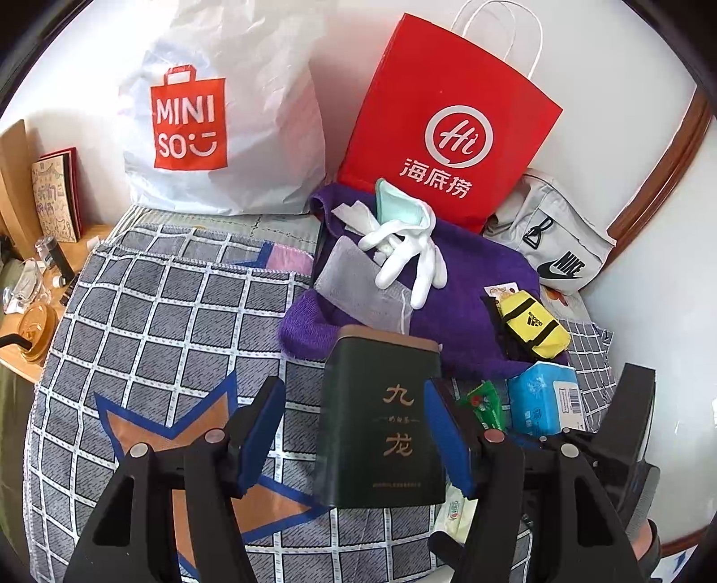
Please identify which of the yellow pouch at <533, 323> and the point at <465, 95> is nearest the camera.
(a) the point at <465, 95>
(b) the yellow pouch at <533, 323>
(a) the point at <465, 95>
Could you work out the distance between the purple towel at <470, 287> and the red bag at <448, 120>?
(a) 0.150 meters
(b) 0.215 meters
(b) 0.215 meters
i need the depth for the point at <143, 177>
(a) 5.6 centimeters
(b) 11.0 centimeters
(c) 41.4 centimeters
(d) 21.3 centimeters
(d) 21.3 centimeters
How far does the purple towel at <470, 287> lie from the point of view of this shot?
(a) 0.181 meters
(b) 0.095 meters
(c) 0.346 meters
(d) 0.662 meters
(c) 0.346 meters
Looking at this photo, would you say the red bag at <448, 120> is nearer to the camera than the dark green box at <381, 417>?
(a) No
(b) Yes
(a) No
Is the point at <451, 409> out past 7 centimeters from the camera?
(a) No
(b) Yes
(b) Yes
